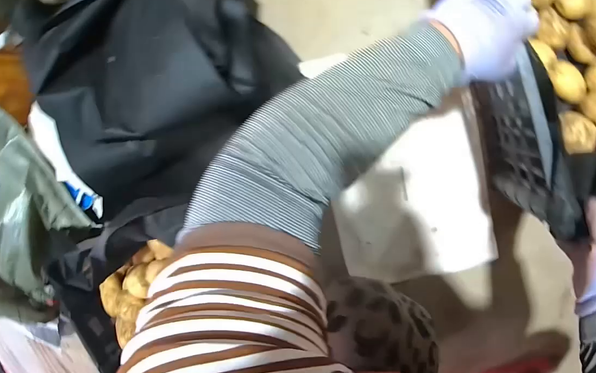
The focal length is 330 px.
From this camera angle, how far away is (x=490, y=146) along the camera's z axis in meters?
0.515

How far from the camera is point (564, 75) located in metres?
0.404

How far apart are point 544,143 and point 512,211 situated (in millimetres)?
323

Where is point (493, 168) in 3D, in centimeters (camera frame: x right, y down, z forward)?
(34.5, -2.6, 51.9)

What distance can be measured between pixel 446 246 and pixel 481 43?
17.86 inches

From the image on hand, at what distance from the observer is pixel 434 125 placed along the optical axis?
0.550 meters

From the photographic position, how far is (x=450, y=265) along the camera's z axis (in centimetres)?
60.5

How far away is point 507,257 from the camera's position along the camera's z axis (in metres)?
0.563

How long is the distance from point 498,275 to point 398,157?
12.84 inches

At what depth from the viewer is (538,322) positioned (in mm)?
581

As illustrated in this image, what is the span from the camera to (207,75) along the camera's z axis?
0.433 m

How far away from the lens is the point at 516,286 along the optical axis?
574 mm

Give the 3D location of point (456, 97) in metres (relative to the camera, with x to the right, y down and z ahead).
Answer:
(0.278, -0.157, 0.529)

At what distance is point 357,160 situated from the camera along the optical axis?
0.846 ft

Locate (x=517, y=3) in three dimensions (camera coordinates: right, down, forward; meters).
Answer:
(0.198, -0.170, 0.226)

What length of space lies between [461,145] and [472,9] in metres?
0.354

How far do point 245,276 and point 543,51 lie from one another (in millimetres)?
560
